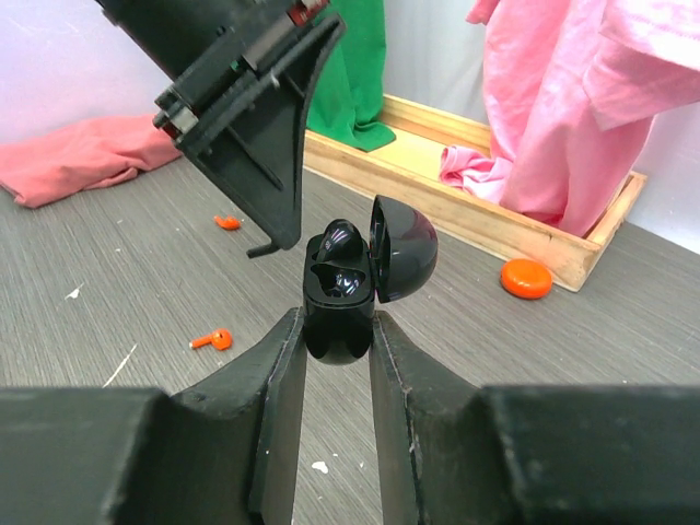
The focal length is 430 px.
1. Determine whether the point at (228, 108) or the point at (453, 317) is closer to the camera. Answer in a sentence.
Of the point at (228, 108) and the point at (453, 317), the camera is closer to the point at (228, 108).
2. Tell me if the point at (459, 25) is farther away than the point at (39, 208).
yes
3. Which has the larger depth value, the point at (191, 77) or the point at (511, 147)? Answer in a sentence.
Comparing the point at (511, 147) and the point at (191, 77), the more distant object is the point at (511, 147).
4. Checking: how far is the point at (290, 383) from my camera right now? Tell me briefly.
The point at (290, 383) sits 102 millimeters from the camera.
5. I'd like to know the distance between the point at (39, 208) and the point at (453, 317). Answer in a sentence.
Between the point at (39, 208) and the point at (453, 317), the distance is 481 millimeters.
